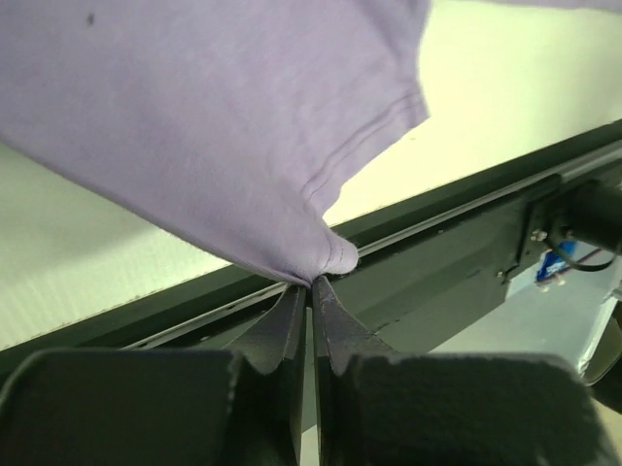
camera-to-point at 582,116 distance (inches): 13.8
the point at 582,116 to the point at 566,280 dist (inches): 9.6
the point at 214,297 to the point at 443,135 straight line (inches): 7.1
the point at 566,280 depth (inches): 19.8
